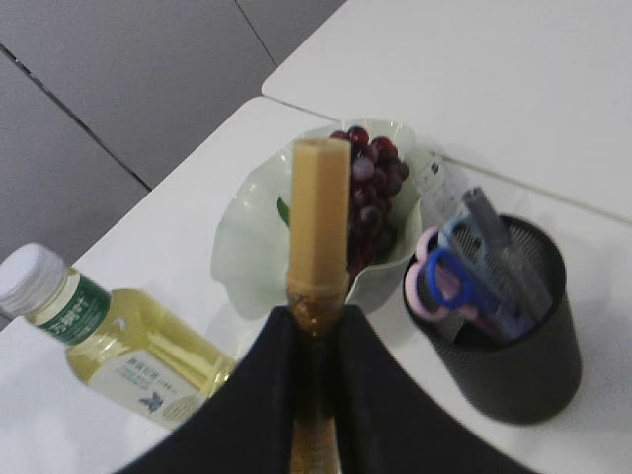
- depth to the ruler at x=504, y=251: 27.9 cm
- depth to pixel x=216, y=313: 48.9 cm
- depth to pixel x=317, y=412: 10.7 cm
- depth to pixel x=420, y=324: 26.4 cm
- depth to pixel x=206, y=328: 48.2 cm
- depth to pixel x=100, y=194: 106.8 cm
